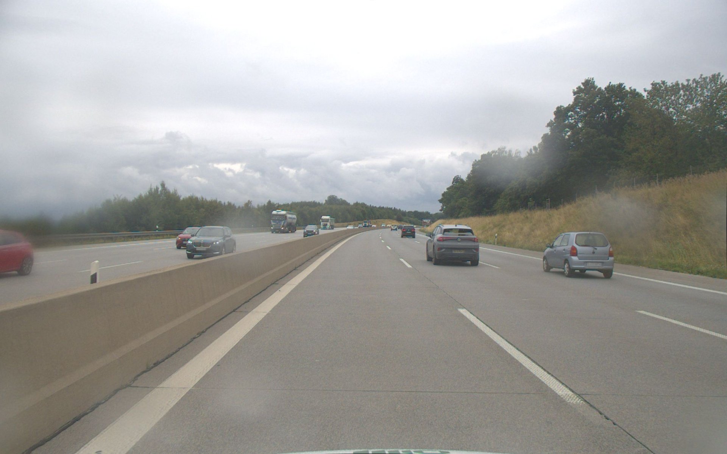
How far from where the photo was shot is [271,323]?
30.9 feet

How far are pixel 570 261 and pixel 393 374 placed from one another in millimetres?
15001

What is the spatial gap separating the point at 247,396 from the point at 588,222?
49143mm

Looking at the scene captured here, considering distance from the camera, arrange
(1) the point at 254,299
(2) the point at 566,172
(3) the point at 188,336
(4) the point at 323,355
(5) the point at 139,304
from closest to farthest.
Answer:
1. (5) the point at 139,304
2. (4) the point at 323,355
3. (3) the point at 188,336
4. (1) the point at 254,299
5. (2) the point at 566,172

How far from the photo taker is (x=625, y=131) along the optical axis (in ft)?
244

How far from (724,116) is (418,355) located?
6560 centimetres

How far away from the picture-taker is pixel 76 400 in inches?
184

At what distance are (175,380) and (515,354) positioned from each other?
3963 mm

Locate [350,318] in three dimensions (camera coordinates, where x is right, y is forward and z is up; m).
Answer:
(-0.32, 10.09, -1.50)

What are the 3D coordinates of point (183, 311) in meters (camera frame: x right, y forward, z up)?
(-2.40, 7.88, -1.09)

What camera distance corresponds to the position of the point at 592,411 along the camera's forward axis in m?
5.14

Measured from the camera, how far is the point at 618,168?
2756 inches

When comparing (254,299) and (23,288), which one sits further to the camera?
(23,288)

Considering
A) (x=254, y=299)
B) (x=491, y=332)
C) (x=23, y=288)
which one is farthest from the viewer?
(x=23, y=288)

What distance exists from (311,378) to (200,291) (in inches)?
132

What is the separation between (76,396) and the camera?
4.70m

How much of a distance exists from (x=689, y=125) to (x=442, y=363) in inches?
2524

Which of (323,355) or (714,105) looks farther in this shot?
(714,105)

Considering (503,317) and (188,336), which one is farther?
(503,317)

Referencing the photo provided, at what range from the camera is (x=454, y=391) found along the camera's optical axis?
18.9ft

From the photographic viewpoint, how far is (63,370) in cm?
469

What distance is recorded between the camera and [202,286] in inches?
353

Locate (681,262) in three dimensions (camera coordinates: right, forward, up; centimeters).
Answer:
(1312, 2569, -156)
